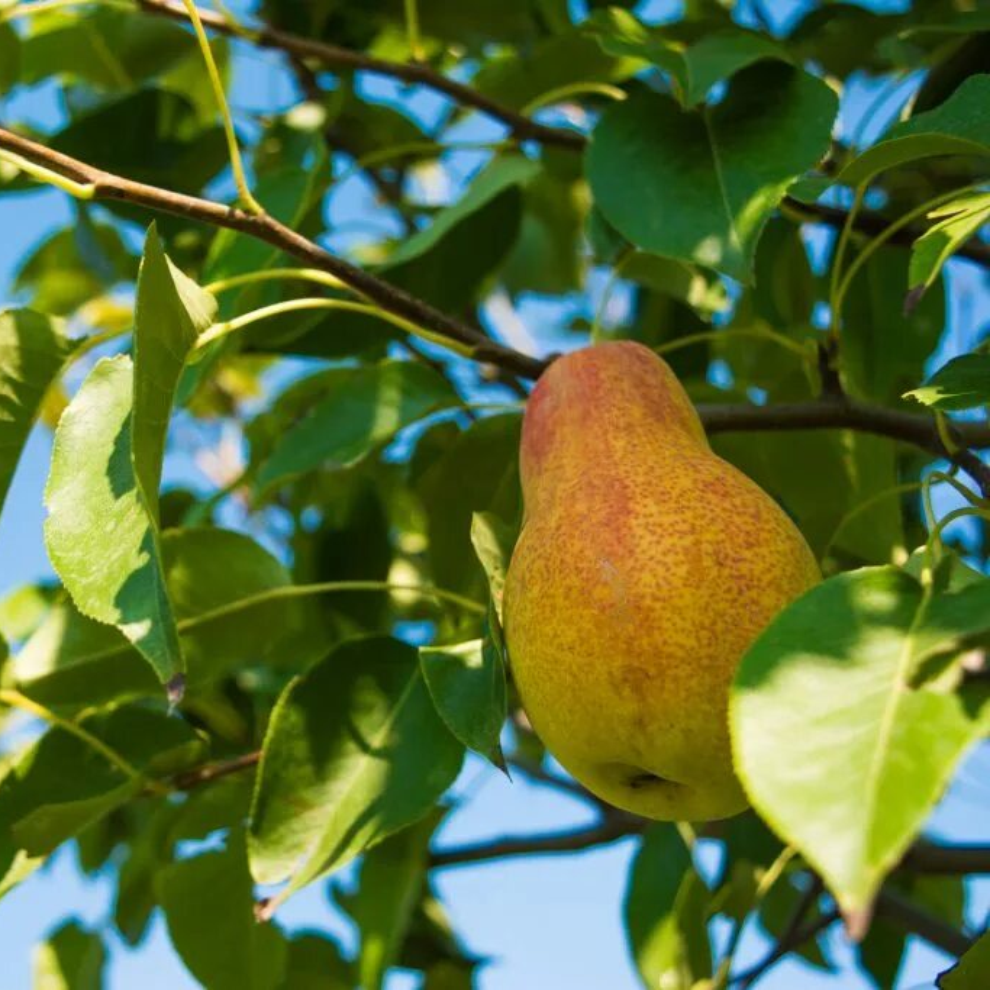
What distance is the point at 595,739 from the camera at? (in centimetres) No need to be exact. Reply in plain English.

In this image, the depth of the point at 595,739 is roughly 44cm.

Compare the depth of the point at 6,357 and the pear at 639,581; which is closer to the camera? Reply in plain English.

When the point at 6,357 and the pear at 639,581 are compared by distance to the camera, the closer is the pear at 639,581.

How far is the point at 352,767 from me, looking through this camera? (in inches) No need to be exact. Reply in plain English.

The camera is separated from the point at 352,767 by 21in.

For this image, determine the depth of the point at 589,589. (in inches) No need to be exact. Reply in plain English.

The point at 589,589 appears at a camera distance of 18in.

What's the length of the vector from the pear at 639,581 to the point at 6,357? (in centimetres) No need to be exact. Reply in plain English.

From the pear at 639,581 to the point at 6,357 it is 16cm.

